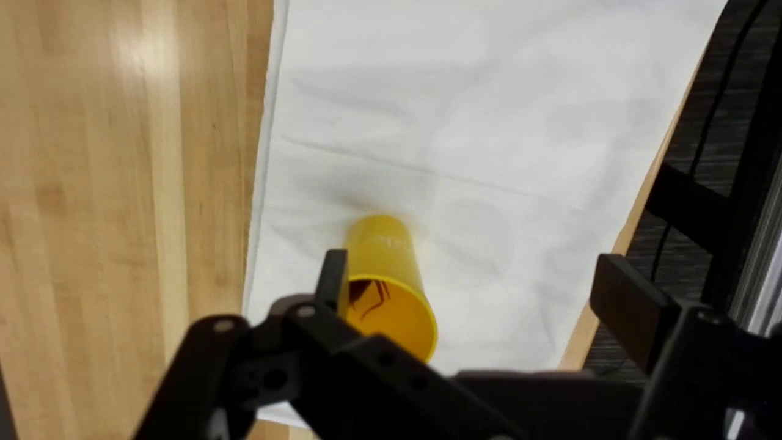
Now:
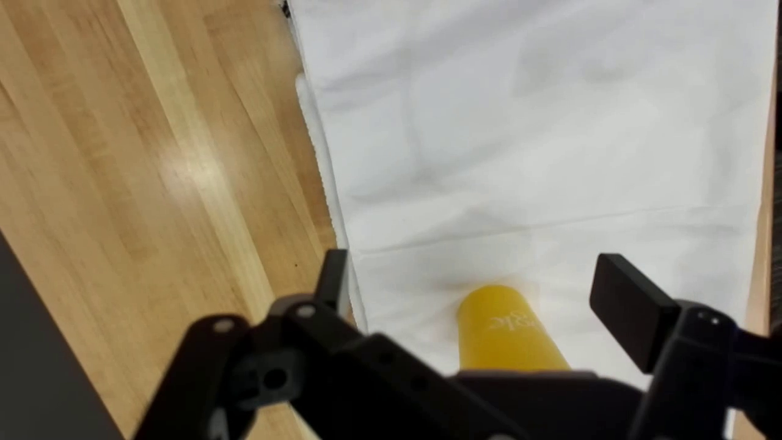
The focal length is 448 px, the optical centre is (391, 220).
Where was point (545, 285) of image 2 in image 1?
[433, 232]
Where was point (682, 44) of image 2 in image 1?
[617, 64]
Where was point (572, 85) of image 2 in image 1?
[520, 60]
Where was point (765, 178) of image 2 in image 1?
[636, 207]
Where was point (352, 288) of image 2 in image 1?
[260, 172]
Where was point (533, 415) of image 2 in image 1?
on the gripper
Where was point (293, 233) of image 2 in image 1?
[222, 93]
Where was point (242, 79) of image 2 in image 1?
out of view
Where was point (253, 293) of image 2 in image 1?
[160, 139]
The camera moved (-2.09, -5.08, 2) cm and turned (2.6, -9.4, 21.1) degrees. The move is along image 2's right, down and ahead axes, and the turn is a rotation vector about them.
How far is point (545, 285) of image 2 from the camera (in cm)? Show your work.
Same point in image 1: (433, 232)
Lens distortion: small
Without the rotation = (433, 232) rotated by (-2.6, 9.4, -21.1) degrees = (513, 222)
Disparity in y = 222 - 285 = -63 px
Pixels from centre = 222 - 220 = 2 px
Depth = (focal length · move down - pixels from centre · move ahead) / disparity = (448 · (-5.08) - 2 · 2) / (-63) = (-2275.84 - 4) / (-63) = -2279.84 / (-63) = 36.2 cm
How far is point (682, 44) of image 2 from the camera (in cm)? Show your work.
Same point in image 1: (617, 64)
Lens distortion: small
Without the rotation = (617, 64) rotated by (-2.6, 9.4, -21.1) degrees = (635, -16)
Disparity in y = -16 - 44 = -60 px
Pixels from centre = -16 - 220 = -236 px
Depth = (focal length · move down - pixels from centre · move ahead) / disparity = (448 · (-5.08) - (-236) · 2) / (-60) = (-2275.84 - (-472)) / (-60) = -1803.84 / (-60) = 30.1 cm
